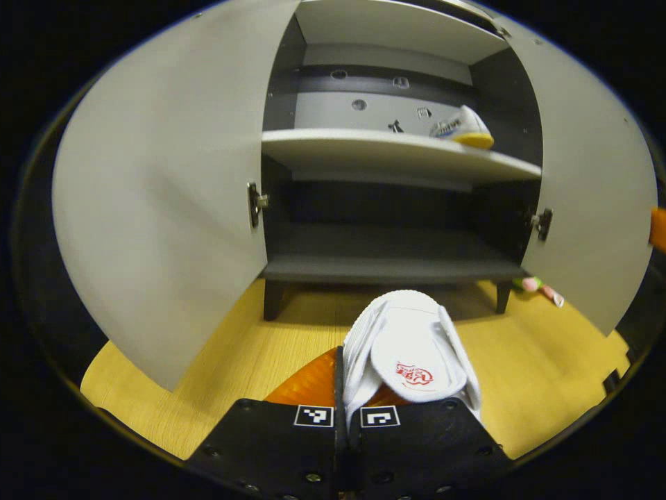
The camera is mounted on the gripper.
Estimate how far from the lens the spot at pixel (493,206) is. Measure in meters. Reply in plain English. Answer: It's 0.386 m away.
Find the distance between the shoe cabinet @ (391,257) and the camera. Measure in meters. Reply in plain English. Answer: It's 0.346 m away.
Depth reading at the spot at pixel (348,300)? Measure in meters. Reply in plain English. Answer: The camera is 0.425 m from the spot at pixel (348,300).
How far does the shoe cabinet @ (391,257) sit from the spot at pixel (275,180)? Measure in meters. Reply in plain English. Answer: About 0.243 m.
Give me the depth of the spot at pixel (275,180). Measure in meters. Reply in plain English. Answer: I'd say 0.355 m.
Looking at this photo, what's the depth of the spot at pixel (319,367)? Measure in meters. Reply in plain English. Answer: The spot at pixel (319,367) sits about 0.109 m away.
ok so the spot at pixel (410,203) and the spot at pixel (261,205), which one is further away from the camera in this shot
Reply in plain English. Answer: The spot at pixel (410,203) is further away.
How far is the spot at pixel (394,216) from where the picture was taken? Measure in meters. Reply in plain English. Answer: Close to 0.511 m.
